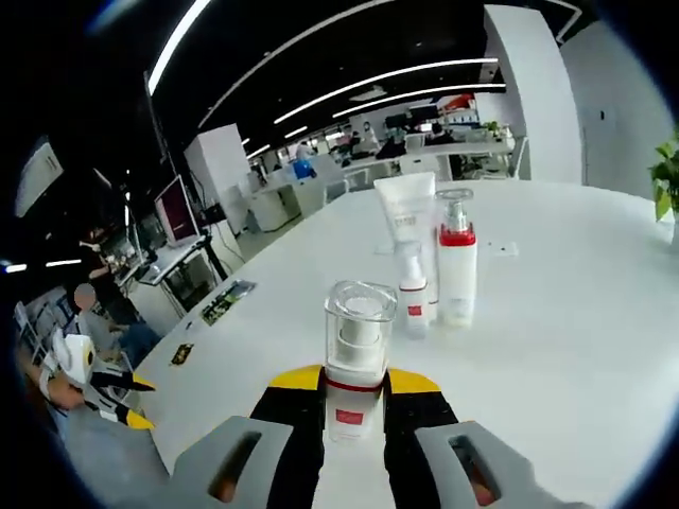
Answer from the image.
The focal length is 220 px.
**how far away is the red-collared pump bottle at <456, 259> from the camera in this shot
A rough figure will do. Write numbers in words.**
twenty centimetres

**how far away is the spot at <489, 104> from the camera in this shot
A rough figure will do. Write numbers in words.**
three hundred fifty-eight centimetres

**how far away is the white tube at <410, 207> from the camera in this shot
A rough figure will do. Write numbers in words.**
twenty-one centimetres

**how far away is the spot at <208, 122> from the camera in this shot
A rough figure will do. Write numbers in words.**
three hundred seven centimetres

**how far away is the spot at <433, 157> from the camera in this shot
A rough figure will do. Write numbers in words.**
one hundred ninety-three centimetres

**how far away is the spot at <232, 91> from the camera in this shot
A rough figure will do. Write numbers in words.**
two hundred forty-one centimetres

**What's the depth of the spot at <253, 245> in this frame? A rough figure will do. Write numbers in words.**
three hundred twenty-five centimetres

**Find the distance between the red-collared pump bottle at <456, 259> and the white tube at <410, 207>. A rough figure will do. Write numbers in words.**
seven centimetres

